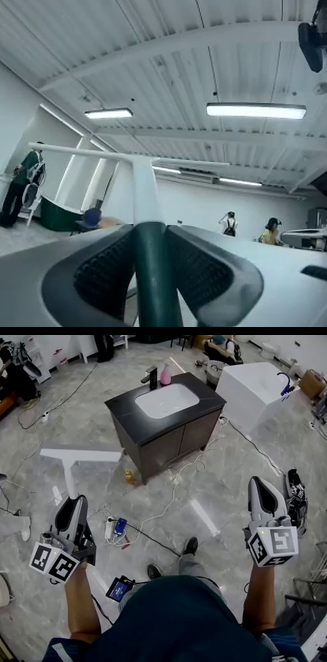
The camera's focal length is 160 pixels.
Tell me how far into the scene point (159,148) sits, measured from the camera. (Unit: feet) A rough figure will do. 15
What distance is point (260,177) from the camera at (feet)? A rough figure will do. 13
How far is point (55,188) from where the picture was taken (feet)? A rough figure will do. 12
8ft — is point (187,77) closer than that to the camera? Yes.
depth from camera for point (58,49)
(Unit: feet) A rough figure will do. 6
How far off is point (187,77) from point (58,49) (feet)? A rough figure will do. 6
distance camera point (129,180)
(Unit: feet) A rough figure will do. 21
